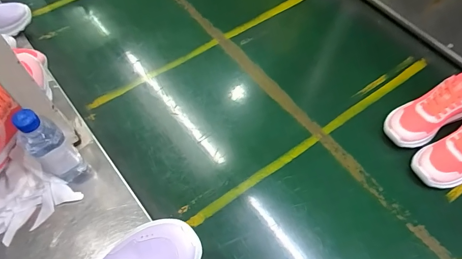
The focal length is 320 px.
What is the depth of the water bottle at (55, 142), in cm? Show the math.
Opposite edges: (16, 112), (82, 181)
True size ≈ 15.8 cm
Size in the image = √((82 - 16)² + (181 - 112)²) = 95 px
Distance = focal length × true size / size in the image = 320 × 15.8 / 95 = 53.2 cm
